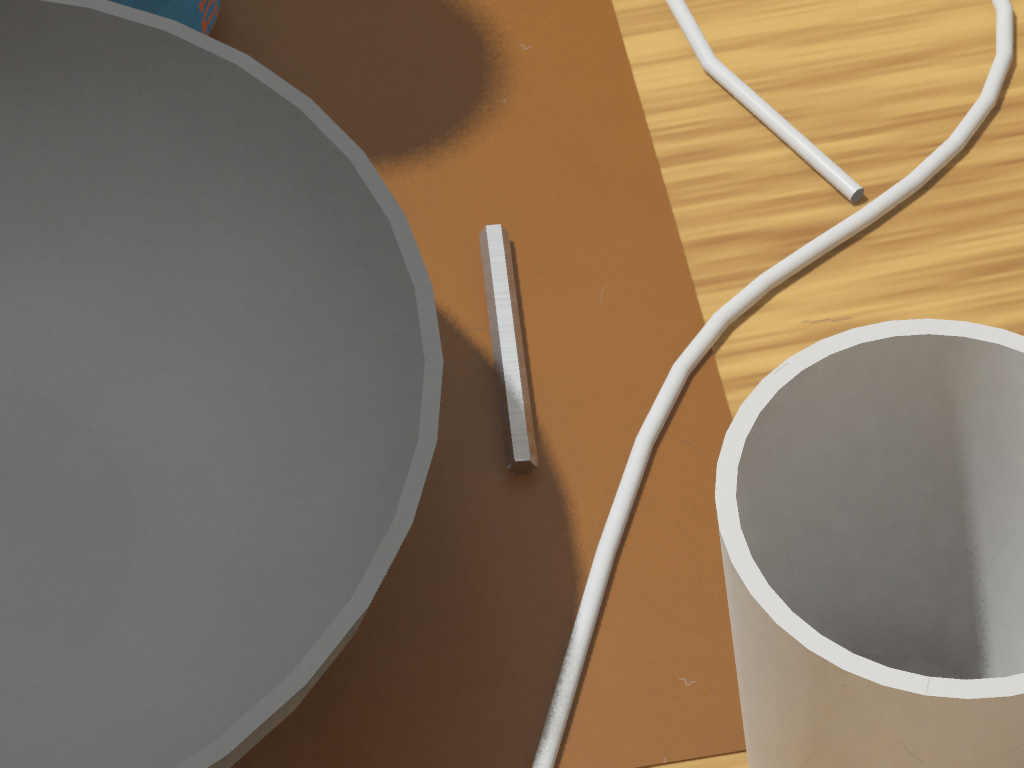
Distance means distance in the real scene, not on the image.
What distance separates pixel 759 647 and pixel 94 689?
12.5 centimetres

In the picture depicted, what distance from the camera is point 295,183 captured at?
461 millimetres

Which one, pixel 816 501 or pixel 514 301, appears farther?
pixel 514 301

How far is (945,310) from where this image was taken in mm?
491

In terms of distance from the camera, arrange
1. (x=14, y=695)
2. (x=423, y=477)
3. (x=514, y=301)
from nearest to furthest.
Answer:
(x=423, y=477) < (x=14, y=695) < (x=514, y=301)

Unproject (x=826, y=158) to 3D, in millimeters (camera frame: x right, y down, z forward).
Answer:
(62, -44, 511)

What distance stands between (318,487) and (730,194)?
115mm

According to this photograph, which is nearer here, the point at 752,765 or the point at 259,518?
the point at 752,765

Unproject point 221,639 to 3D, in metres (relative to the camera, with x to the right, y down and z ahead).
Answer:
(-0.049, 0.043, 0.434)

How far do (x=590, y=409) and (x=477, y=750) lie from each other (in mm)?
74

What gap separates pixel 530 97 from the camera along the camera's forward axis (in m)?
0.525

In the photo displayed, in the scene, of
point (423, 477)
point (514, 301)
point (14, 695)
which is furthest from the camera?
point (514, 301)

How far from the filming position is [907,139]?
0.518 m

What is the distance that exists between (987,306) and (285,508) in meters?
0.141

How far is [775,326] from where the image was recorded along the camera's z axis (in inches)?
19.27

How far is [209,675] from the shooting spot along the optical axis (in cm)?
42.8

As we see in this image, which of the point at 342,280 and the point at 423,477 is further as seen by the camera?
the point at 342,280

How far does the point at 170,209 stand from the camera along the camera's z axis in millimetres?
478

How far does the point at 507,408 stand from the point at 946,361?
0.342ft

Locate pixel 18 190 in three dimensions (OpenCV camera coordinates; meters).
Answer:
(-0.092, -0.036, 0.485)

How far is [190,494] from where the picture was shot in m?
0.459

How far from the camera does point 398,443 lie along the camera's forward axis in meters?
0.425

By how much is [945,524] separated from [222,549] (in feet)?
0.409
